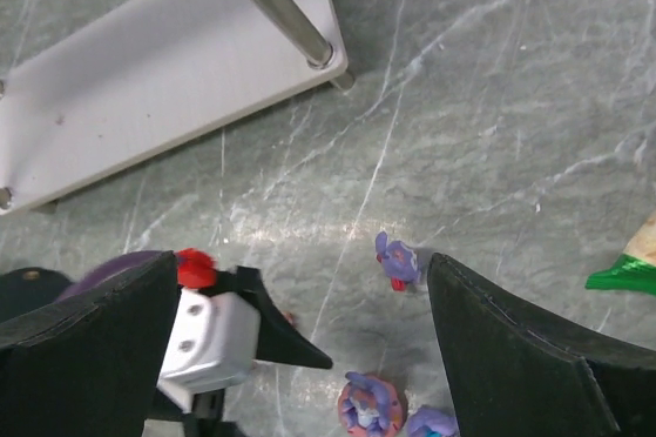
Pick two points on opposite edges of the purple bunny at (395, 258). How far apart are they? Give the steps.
Real span ~ 3.1 cm
Opposite edges: (382, 266), (412, 250)
Span in the image = sqrt((412 - 382)**2 + (266 - 250)**2) = 34 px
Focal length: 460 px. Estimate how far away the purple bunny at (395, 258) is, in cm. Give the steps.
Distance = focal length * real span / span in the image = 460 * 3.1 / 34 = 41.9 cm
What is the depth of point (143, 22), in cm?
54.3
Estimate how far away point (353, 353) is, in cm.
45.8
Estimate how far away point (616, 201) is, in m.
0.387
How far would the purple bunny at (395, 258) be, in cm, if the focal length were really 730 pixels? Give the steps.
Distance = focal length * real span / span in the image = 730 * 3.1 / 34 = 66.6 cm
